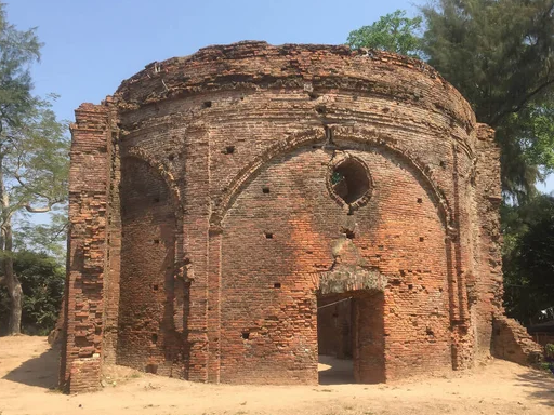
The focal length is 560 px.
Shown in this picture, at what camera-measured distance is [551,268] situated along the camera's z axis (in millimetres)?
17570

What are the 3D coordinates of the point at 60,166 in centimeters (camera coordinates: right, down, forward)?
(-979, -183, 2524)

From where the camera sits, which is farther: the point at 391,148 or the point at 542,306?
the point at 542,306

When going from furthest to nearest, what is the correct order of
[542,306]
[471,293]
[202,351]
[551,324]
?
[542,306] → [551,324] → [471,293] → [202,351]

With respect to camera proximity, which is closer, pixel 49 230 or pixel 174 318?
pixel 174 318

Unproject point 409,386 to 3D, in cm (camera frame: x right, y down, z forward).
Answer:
(252, 340, 1060)

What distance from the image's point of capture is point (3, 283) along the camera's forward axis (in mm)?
24319

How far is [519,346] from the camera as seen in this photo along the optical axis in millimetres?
13679

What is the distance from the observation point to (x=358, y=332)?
11495mm

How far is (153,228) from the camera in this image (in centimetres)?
1183

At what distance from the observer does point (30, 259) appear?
25.4 meters

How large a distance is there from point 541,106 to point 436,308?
15528mm

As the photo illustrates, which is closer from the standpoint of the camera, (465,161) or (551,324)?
(465,161)

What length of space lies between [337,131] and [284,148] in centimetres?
117

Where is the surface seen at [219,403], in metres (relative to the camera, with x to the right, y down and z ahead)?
(-0.93, 3.15, 8.93)

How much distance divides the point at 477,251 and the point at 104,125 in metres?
9.60

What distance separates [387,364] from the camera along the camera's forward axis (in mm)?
10888

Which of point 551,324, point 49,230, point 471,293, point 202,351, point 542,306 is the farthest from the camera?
point 49,230

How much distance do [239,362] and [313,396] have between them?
172cm

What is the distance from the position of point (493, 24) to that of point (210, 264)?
17.7 m

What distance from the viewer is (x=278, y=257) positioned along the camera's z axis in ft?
35.7

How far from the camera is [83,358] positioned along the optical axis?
10.4 metres

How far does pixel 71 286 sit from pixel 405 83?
322 inches
